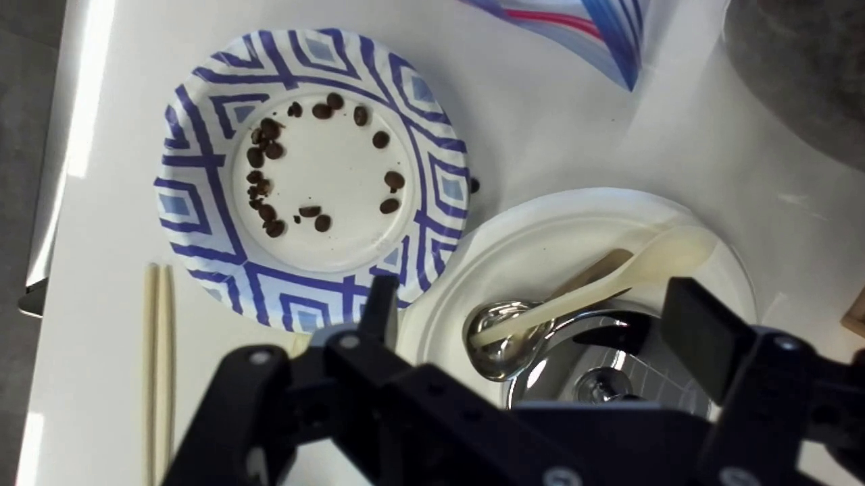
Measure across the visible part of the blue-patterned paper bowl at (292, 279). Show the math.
Actual span ~ 14.6 cm
Opposite edges: (155, 185), (467, 175)
Span in the image = sqrt((467 - 155)**2 + (185 - 175)**2) = 312 px
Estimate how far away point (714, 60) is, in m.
0.268
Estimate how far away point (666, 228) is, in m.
0.278
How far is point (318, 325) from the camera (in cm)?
25.4
